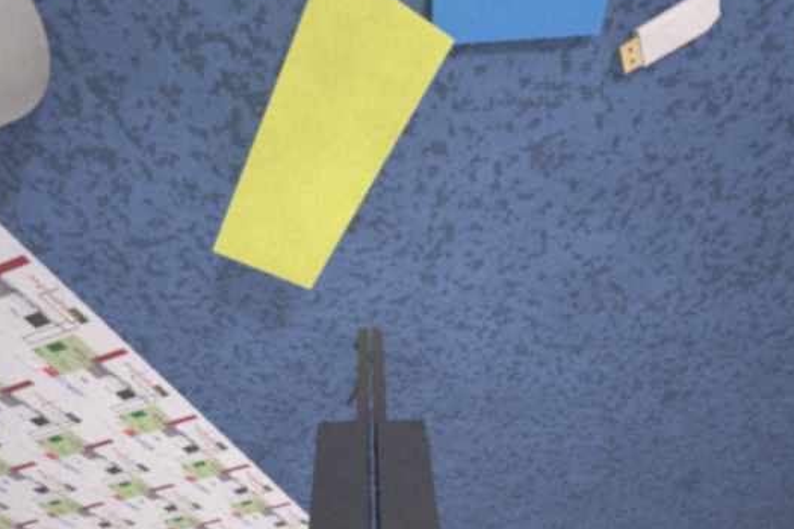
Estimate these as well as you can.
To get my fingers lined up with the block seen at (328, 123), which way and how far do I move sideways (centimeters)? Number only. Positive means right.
-1.6
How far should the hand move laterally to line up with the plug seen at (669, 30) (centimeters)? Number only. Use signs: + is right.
+15.2
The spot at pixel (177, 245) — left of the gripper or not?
yes
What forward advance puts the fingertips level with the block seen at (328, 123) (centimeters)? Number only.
6.2
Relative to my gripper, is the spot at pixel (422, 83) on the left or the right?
right
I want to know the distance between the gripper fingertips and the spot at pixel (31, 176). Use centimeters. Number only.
23.0
